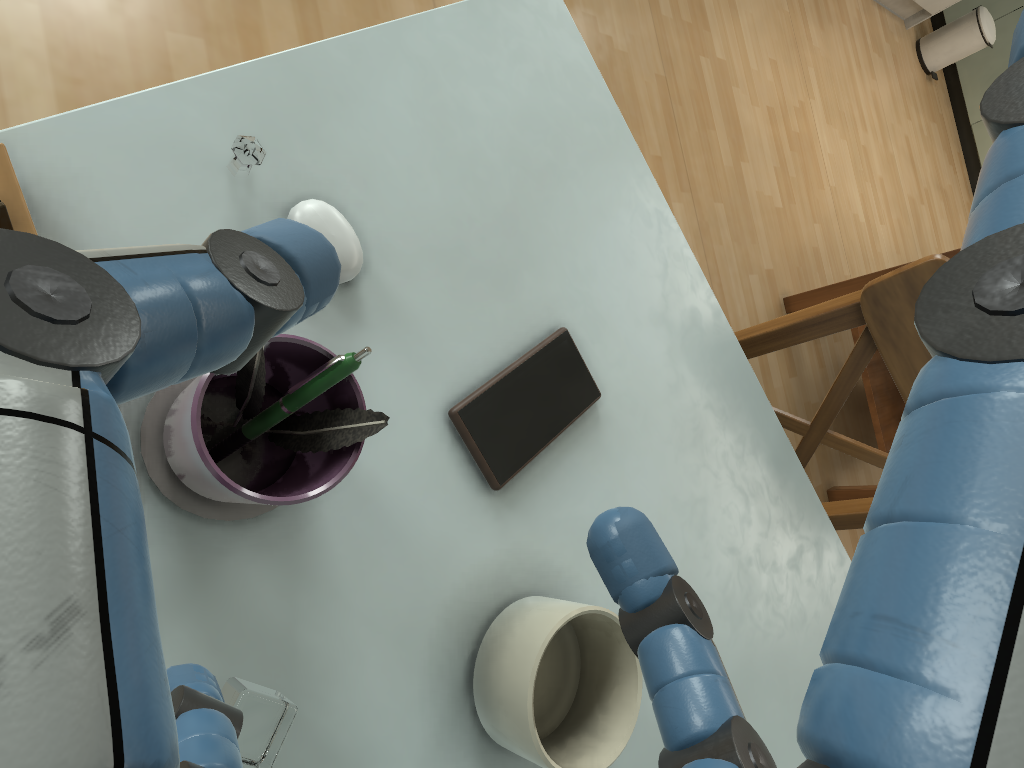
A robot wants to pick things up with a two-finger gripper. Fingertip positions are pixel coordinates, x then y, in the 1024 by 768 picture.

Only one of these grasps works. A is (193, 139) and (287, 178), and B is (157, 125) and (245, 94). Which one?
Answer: A

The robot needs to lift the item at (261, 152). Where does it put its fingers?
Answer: [[210, 143], [270, 181]]

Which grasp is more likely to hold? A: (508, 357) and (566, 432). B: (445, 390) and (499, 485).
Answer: A

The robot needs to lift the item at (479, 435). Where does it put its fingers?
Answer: [[502, 359], [551, 447]]

